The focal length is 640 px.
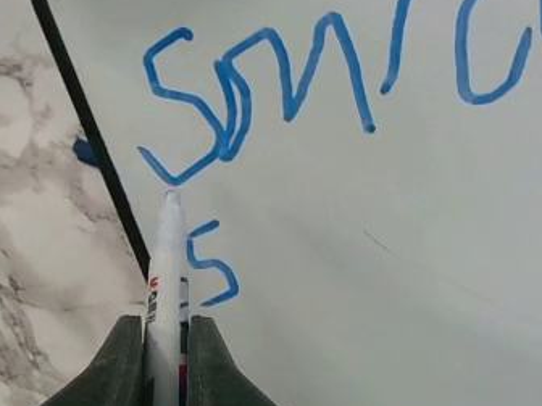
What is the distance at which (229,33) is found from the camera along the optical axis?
212mm

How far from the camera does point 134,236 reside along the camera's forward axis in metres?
0.241

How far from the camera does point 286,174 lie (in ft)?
0.747

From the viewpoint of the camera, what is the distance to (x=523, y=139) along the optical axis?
215 millimetres

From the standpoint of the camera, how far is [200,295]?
0.818 feet

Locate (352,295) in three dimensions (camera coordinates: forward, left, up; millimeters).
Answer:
(243, -30, -35)

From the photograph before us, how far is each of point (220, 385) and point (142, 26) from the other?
149mm

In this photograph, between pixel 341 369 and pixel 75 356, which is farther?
pixel 75 356

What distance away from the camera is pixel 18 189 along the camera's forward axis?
0.445 metres

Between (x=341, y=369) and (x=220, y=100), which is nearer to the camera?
(x=220, y=100)

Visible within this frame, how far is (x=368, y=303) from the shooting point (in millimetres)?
243

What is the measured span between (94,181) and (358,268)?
248 mm

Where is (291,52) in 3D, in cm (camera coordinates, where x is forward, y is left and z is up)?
(21.2, -0.6, 4.9)

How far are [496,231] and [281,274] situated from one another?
77mm

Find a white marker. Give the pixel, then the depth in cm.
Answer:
[166,263], 15.1 cm

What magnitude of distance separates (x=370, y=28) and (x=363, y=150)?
0.040 m

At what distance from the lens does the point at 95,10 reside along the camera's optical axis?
21.1cm

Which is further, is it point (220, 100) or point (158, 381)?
point (220, 100)
